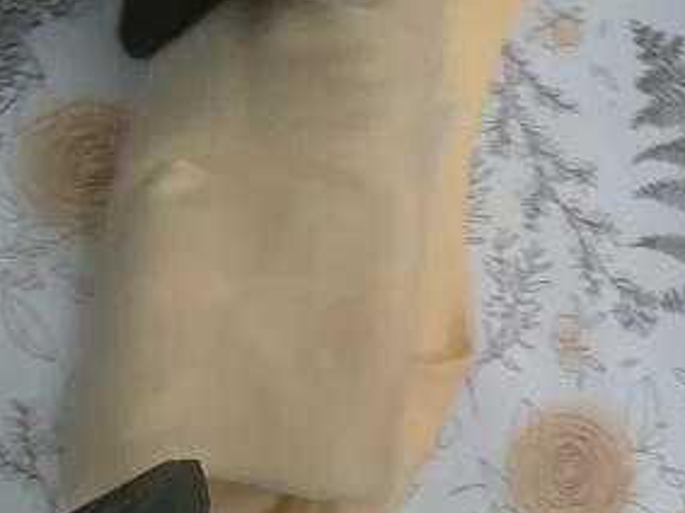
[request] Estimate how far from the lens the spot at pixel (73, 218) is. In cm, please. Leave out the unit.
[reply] 28.4
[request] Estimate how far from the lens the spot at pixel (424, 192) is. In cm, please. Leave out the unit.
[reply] 23.7
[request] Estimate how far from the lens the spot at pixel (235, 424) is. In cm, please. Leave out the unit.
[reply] 21.6
